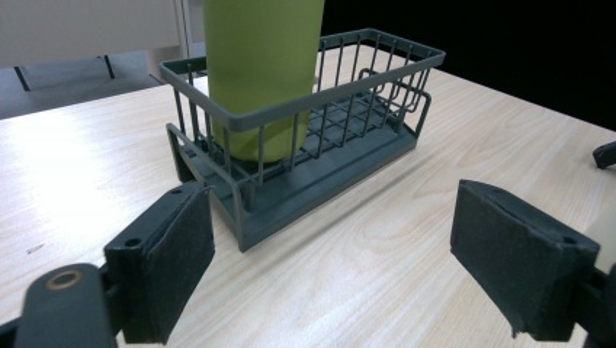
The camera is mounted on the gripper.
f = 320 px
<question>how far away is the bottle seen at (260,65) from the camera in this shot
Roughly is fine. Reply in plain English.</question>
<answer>Depth: 0.18m.</answer>
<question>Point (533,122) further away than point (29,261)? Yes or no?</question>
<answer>Yes</answer>
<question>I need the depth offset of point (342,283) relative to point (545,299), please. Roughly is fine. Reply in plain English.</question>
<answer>0.14m, approximately.</answer>
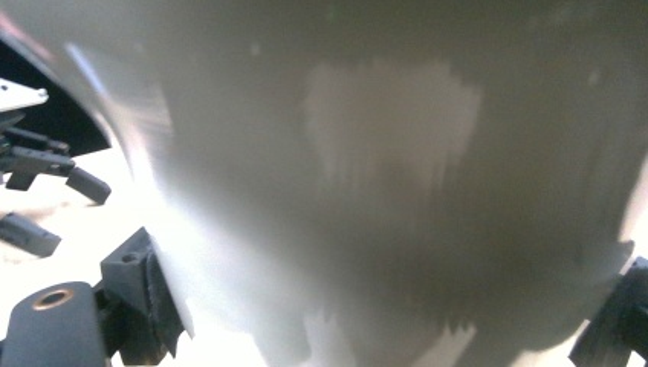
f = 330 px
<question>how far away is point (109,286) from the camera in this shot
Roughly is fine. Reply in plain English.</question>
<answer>Depth: 0.07m.</answer>
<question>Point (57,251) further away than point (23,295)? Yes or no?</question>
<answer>Yes</answer>
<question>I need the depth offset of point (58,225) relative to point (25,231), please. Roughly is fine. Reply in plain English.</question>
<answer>0.06m, approximately.</answer>
